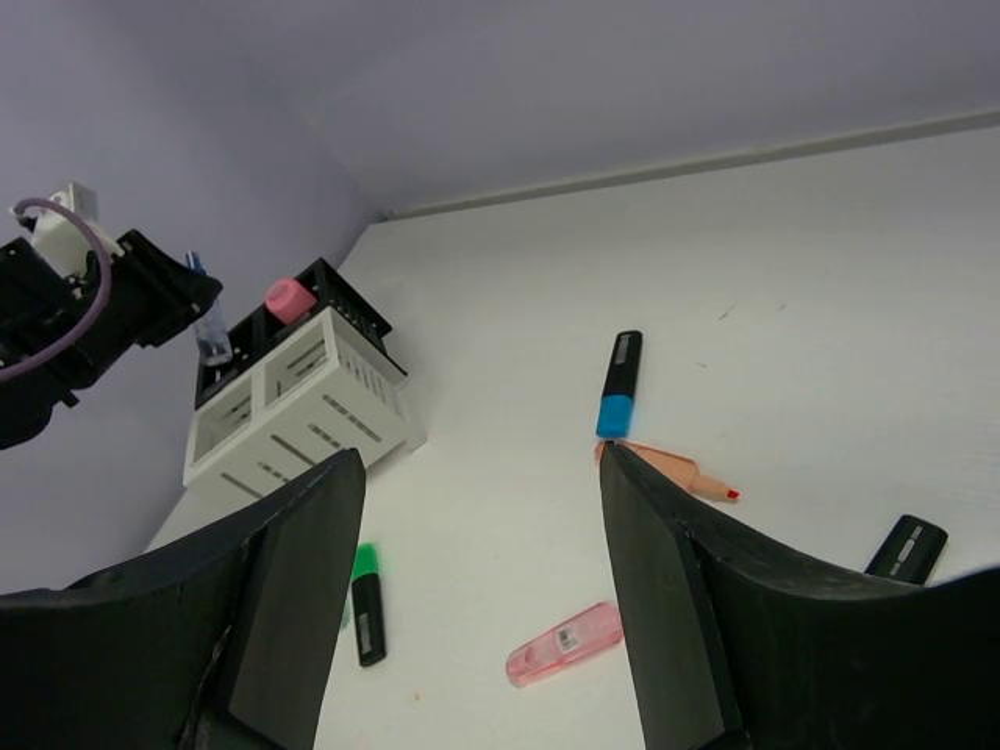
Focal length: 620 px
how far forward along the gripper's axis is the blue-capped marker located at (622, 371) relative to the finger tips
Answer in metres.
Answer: About 0.253 metres.
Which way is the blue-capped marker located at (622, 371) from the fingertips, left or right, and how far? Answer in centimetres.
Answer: Something like 10.5 centimetres right.
